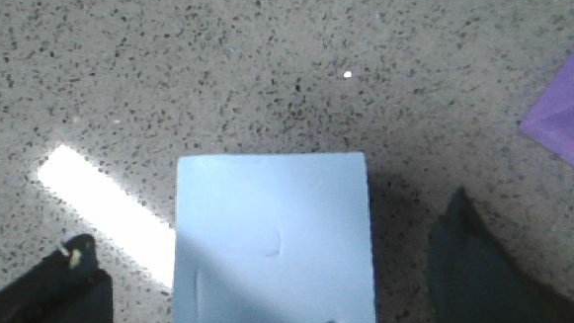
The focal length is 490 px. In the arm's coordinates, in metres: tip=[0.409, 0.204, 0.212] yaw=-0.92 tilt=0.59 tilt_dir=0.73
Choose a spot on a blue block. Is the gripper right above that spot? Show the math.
Blue block: pixel (274, 273)
Where the gripper would land: (272, 261)
Gap right in the image: about 0.000 m
Gap up in the image: about -0.004 m
Image right, in the arm's axes = (cos(yaw), sin(yaw)) = (cos(-0.92), sin(-0.92)) = (0.606, -0.796)
Image up, in the arm's axes = (-sin(yaw), cos(yaw)) = (0.796, 0.606)
Move = gap right * image right + gap up * image up = 0.000 * (0.606, -0.796) + (-0.004) * (0.796, 0.606) = (-0.003, -0.002) m
Goal = tip + move = (0.409, 0.204) + (-0.003, -0.002) = (0.406, 0.202) m
Length of the move = sqrt((-0.003)^2 + (-0.002)^2) = 0.004 m
Lined up (within 0.02 m)? 0.004 < 0.02, so yes
